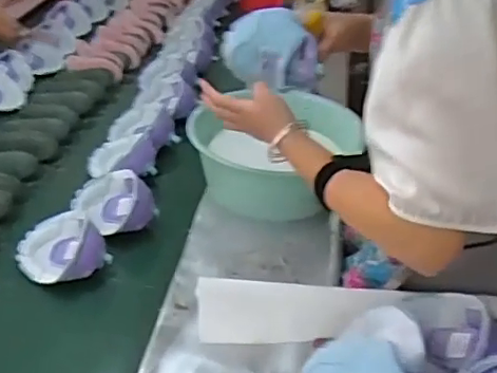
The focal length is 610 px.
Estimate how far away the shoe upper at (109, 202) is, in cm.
106.0
